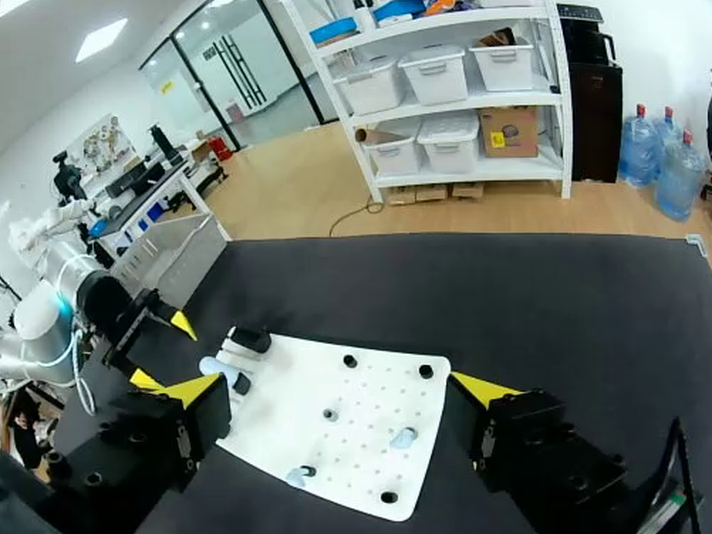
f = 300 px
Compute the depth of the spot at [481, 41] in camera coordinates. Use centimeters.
99.3 centimeters.
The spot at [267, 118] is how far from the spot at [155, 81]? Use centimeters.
227.5 centimeters.
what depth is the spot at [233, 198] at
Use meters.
2.895 meters.
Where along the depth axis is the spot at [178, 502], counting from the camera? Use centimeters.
23.0 centimeters.
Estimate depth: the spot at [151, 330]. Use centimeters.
49.0 centimeters.
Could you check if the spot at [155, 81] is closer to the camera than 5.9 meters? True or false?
True.
